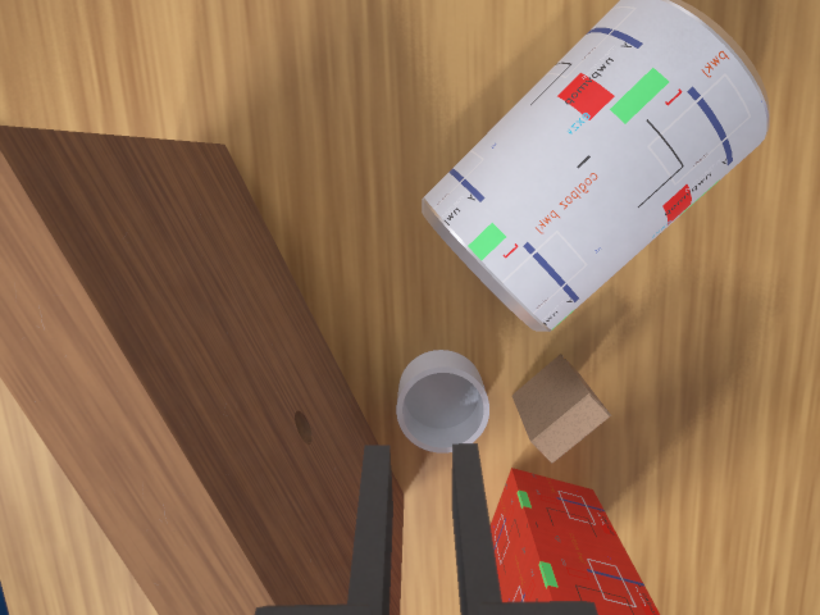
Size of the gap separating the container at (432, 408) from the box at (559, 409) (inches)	0.6
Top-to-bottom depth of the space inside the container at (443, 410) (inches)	0.8
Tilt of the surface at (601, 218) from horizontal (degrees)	13
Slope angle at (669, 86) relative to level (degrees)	14
